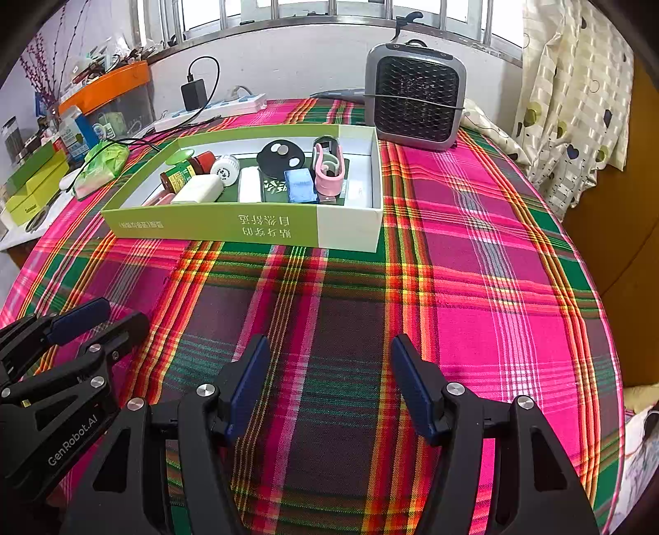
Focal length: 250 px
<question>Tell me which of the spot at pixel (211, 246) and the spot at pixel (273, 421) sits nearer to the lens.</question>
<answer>spot at pixel (273, 421)</answer>
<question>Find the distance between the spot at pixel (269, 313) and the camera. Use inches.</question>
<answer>5.4</answer>
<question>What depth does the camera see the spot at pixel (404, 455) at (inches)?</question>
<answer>3.5</answer>
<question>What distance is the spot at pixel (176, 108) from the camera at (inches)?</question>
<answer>20.6</answer>
